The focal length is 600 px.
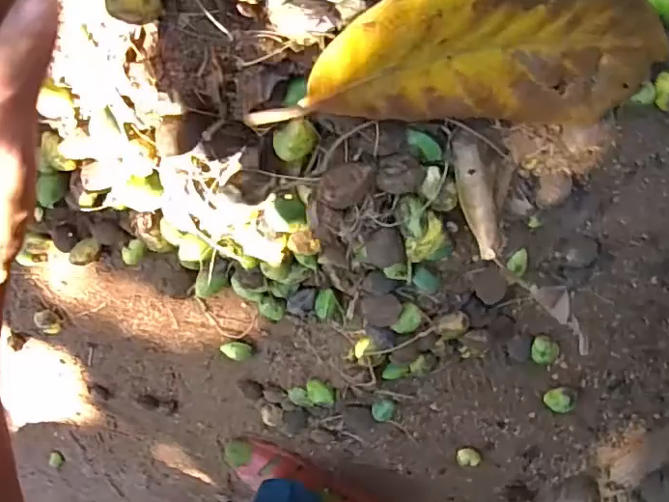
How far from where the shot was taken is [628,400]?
0.54 m

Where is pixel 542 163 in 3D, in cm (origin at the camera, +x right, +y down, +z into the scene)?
(13.4, -6.1, 36.8)

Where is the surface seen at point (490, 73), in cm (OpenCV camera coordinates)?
(8.0, -9.3, 29.0)

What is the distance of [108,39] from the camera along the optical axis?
0.30 metres

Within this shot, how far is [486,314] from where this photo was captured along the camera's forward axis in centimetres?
48.2

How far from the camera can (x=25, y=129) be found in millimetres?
179

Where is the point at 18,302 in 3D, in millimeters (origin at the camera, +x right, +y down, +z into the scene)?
(-364, 47, 616)

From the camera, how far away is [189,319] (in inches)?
23.23

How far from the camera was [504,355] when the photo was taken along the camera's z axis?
1.755 feet

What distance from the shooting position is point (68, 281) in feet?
1.91

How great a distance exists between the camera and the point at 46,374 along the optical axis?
2.334 feet

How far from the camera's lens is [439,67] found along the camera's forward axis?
0.924ft
